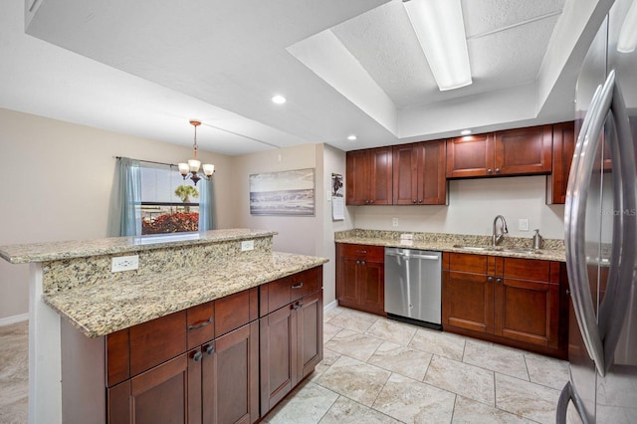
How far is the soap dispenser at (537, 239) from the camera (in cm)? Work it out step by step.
Edges: (537, 229), (537, 249)
Actual span ~ 22.2 cm
Span in pixels = 249 - 229 = 20 px
Focal length ~ 260 px
Depth = focal length * actual span / span in pixels = 260 * 22.2 / 20 = 288.6 cm
